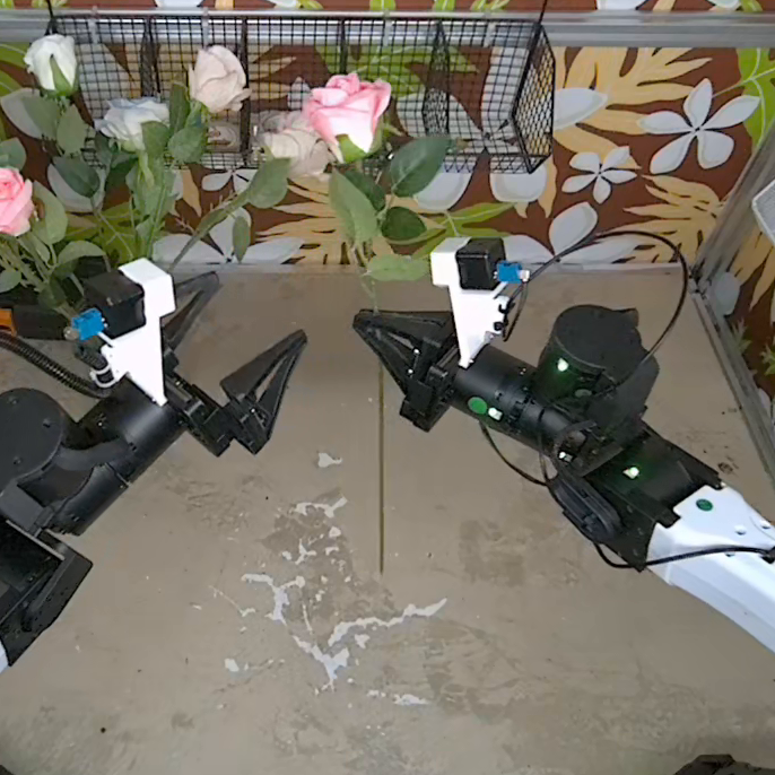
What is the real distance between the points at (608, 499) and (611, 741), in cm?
40.7
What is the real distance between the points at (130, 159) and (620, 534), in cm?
57.9
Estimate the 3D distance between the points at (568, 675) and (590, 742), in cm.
6.6
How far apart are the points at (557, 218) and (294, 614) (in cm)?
68.9
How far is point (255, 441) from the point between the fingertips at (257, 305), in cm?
10.3
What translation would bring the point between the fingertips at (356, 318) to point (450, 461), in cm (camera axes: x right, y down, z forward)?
7.1, 11.6, -3.3
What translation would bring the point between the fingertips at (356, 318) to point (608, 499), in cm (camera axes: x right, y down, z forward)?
15.7, 12.9, -13.3
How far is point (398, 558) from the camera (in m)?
0.947
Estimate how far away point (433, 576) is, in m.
0.936
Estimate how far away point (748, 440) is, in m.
1.053
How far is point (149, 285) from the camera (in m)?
0.509
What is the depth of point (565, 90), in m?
1.035
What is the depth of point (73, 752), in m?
0.819
